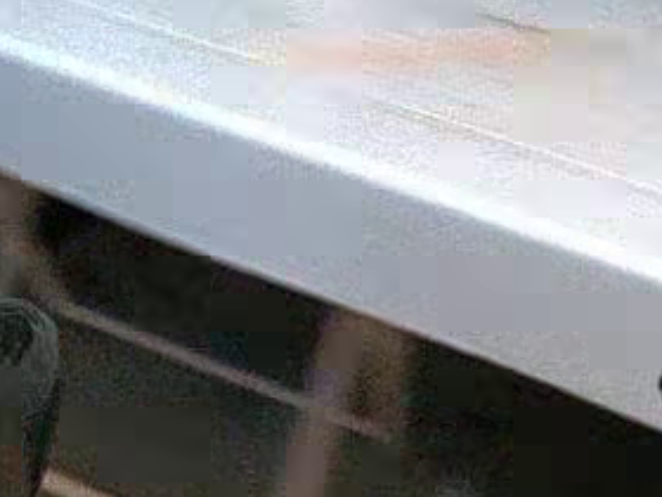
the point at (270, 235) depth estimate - 0.25 metres
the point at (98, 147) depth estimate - 0.25 metres
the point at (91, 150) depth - 0.25 metres
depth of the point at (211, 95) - 0.25 metres
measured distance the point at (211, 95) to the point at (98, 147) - 0.03 metres
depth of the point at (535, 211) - 0.23 metres
